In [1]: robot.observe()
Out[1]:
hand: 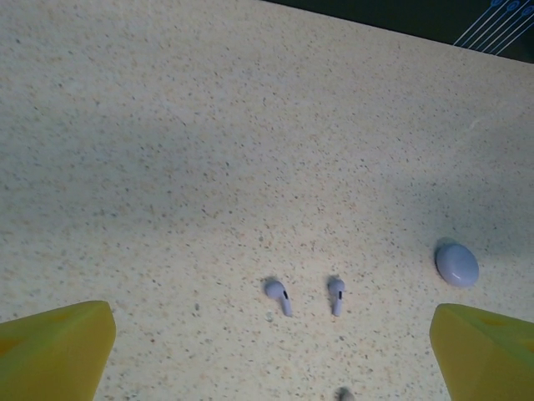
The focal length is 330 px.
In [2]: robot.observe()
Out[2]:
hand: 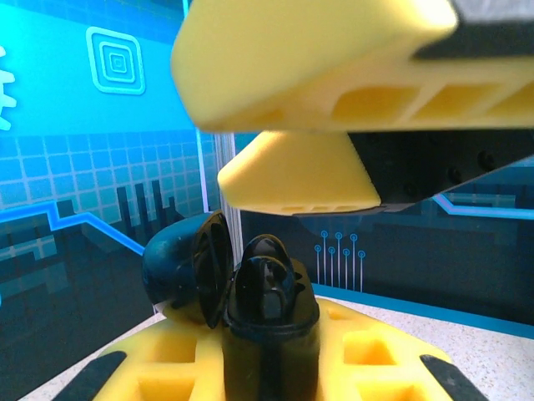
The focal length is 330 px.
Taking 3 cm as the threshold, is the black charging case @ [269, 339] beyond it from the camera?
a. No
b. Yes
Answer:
b
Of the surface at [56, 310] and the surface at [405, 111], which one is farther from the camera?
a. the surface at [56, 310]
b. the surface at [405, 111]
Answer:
a
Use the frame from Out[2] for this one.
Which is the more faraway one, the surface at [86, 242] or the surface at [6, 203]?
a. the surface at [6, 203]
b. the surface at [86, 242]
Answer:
b
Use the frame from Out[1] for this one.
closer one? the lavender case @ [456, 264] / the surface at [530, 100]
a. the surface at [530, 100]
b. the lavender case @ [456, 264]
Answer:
b
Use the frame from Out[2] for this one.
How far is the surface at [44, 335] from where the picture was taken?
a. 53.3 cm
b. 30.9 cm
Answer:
a
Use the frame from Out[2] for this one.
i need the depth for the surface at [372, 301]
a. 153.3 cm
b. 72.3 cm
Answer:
b
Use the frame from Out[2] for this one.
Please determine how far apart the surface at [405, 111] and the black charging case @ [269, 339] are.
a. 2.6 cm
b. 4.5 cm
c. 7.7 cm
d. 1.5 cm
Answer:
b
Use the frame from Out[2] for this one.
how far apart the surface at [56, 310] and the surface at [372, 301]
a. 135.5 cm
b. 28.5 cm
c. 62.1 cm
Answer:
c
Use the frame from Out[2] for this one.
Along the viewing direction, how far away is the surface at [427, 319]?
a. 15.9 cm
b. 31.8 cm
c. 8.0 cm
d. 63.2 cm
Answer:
d
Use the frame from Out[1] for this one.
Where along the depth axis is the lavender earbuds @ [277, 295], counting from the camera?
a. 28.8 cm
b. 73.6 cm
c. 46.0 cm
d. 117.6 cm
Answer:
a
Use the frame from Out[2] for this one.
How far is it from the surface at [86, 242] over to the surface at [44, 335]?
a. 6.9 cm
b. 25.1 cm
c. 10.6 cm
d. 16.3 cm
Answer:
d
